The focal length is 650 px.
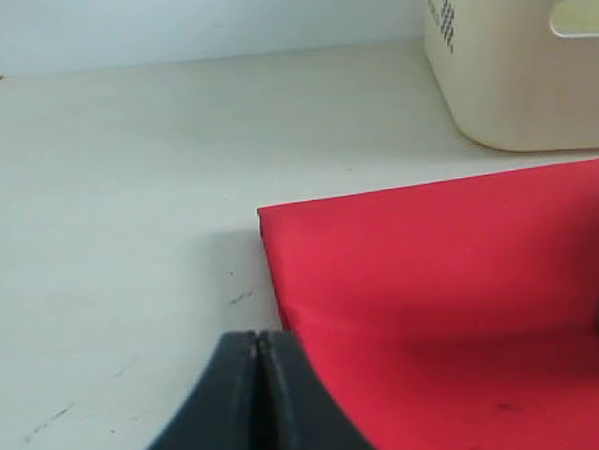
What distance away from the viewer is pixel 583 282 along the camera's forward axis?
35.8cm

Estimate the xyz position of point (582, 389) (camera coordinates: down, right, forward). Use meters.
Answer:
(0.075, 0.129, 0.316)

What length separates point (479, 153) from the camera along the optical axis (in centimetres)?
49.6

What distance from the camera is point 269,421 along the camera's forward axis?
0.092 metres

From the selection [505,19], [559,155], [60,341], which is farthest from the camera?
[559,155]

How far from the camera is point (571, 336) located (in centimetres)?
34.2

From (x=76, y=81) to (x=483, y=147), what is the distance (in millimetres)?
396

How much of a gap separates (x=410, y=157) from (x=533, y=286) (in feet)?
0.545

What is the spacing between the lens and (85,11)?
621 millimetres

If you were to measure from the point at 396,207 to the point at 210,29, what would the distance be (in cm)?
33.9

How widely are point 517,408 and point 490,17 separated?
25.9 cm

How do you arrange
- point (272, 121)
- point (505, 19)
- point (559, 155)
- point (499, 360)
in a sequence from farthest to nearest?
point (272, 121), point (559, 155), point (505, 19), point (499, 360)

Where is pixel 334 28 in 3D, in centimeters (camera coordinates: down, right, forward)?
(-19.7, 3.5, 65.7)

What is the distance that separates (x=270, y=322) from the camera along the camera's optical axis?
0.366 meters

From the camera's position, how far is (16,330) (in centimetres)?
37.1

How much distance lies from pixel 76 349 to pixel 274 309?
112 mm

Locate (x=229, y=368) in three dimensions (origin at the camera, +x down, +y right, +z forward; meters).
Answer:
(0.022, -0.011, 0.099)

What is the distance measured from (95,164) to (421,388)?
1.045 ft

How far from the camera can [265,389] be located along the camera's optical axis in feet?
0.312

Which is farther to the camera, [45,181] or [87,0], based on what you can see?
[87,0]

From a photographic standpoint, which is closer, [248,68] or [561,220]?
[561,220]

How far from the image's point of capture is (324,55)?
2.147 ft

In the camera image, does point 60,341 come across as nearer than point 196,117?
Yes
